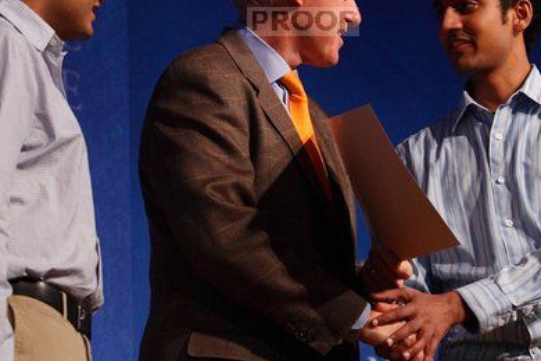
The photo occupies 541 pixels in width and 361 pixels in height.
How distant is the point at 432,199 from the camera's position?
616 cm

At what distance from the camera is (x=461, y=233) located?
5994mm

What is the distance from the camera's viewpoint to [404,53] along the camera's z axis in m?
10.2

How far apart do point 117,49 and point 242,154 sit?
13.7 feet

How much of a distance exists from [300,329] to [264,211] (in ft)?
0.81

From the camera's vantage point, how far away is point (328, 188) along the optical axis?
5.08m

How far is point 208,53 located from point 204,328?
1.81 feet

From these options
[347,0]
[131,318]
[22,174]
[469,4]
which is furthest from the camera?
[131,318]

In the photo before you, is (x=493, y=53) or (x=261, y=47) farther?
(x=493, y=53)

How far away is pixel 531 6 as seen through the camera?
679cm

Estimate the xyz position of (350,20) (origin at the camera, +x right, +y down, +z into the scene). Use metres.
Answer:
(0.15, -0.29, 5.51)

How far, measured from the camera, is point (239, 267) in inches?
185

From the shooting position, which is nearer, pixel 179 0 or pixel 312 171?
pixel 312 171

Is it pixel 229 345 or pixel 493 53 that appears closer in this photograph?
pixel 229 345

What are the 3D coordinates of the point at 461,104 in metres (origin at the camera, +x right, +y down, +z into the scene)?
(0.40, -0.16, 6.36)

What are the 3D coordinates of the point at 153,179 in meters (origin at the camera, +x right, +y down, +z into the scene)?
(-0.19, 0.00, 4.98)

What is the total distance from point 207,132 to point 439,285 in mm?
1200

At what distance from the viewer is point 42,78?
483cm

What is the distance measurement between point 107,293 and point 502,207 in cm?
282

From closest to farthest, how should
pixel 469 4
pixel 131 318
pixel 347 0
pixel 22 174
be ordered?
pixel 22 174
pixel 347 0
pixel 469 4
pixel 131 318

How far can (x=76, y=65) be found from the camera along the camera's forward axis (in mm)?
8815

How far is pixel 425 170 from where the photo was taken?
20.6 feet

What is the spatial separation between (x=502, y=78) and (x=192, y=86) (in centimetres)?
156
